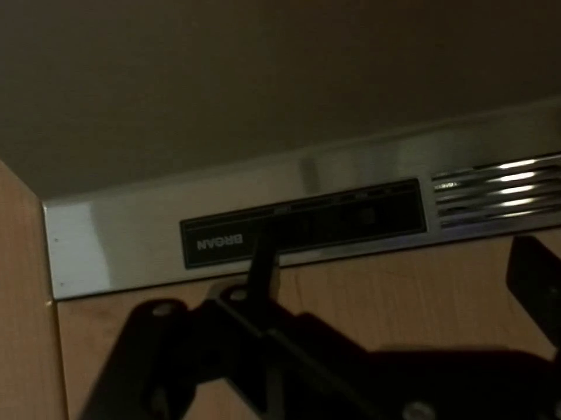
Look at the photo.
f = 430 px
### Are the camera and the point at column 40, row 81 separated by more than 30 cm?
A: No
B: Yes
A: No

### Tell me how far into the scene the faint square near column 366, row 216 sits, measured from the camera.
A: 23.2 cm
B: 36.6 cm
C: 57.8 cm
A: 23.2 cm

### So how far away from us is the point at column 475, row 283 in this picture?
A: 21.7 cm
B: 12.5 cm
C: 7.3 cm
A: 21.7 cm

### Estimate the camera's range to the point at column 472, row 324.
A: 21.6 cm
B: 12.9 cm
C: 7.7 cm
A: 21.6 cm

### Checking: how far is the point at column 96, row 261 from my camera right now?
A: 49.6 cm
B: 28.3 cm
B: 28.3 cm

### Answer this for the image: the point at column 48, row 42 closer to the camera than the point at column 285, row 297?
A: Yes
B: No
A: Yes

### Find the depth of the point at column 37, row 81.
A: 19.4 cm
B: 12.4 cm
A: 19.4 cm

### Give an estimate of the distance between the faint square near column 366, row 216 and the point at column 48, row 42.
A: 16.4 cm
B: 50.0 cm
C: 87.3 cm
D: 28.6 cm
A: 16.4 cm

